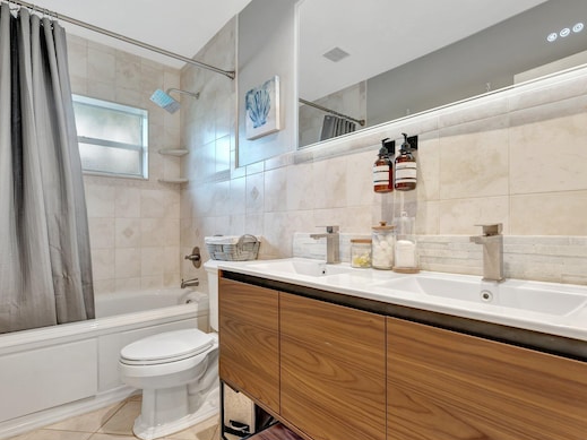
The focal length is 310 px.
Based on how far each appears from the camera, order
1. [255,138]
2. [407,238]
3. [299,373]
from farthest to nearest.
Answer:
[255,138] → [407,238] → [299,373]

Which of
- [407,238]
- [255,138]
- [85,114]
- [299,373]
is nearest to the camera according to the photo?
[299,373]

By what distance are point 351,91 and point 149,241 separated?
87.2 inches

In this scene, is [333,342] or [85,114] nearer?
[333,342]

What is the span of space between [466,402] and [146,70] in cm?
328

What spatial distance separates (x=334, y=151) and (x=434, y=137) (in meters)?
0.48

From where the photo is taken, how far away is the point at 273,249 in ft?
6.13

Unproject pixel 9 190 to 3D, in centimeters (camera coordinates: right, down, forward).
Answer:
(-155, -16, 158)

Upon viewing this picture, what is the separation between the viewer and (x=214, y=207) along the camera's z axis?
247 centimetres

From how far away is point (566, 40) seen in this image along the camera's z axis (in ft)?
3.20

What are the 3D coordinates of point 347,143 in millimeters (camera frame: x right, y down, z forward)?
(253, -366, 1504)

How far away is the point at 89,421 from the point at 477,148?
2.23 metres

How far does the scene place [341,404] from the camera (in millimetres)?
830

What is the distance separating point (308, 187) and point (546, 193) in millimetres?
968

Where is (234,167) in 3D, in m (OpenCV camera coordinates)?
(-0.43, -0.38, 2.23)

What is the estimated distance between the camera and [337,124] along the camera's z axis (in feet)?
5.20

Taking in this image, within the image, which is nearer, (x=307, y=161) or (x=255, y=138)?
(x=307, y=161)

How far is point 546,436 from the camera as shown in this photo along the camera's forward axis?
54 cm

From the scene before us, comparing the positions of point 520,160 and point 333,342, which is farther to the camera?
point 520,160

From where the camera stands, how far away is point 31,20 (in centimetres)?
174

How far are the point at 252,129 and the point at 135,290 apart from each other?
1793 mm

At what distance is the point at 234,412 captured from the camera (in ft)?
4.29

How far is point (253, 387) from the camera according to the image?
1.12m
